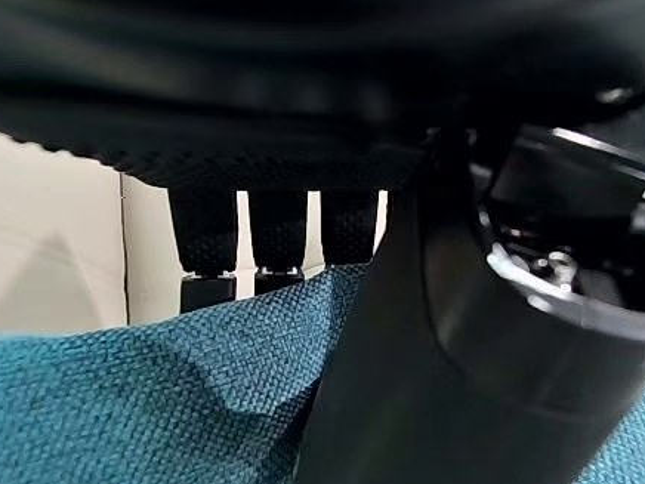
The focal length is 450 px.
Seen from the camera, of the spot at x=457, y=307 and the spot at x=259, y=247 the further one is the spot at x=259, y=247.
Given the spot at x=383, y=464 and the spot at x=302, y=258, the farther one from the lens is the spot at x=302, y=258.
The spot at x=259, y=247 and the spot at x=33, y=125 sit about 3.0 inches from each other.
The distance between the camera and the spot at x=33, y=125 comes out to 2.9 inches.
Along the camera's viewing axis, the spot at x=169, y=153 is 3.3 inches out.
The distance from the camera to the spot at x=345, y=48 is 2.4 inches.
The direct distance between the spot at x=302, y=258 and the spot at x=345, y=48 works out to 3.7 inches.
